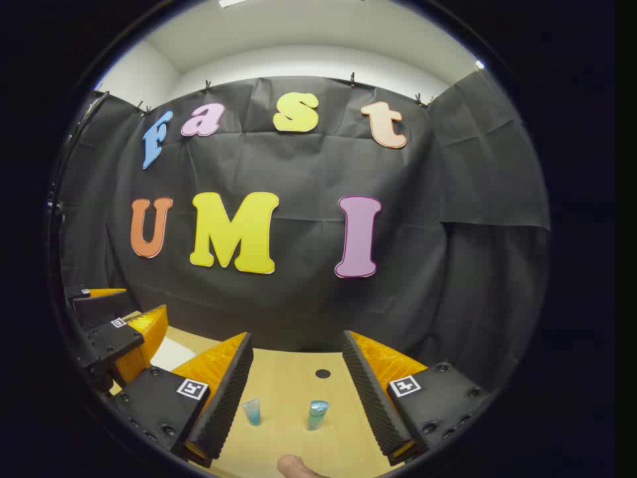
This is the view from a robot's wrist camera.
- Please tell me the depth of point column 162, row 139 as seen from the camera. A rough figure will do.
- 78 cm.
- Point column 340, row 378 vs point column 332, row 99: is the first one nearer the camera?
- Yes.
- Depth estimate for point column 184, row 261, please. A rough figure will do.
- 75 cm.
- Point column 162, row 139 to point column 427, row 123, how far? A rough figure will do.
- 129 cm.
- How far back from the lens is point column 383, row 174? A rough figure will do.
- 78 cm.
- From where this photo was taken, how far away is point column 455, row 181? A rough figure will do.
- 80 cm.
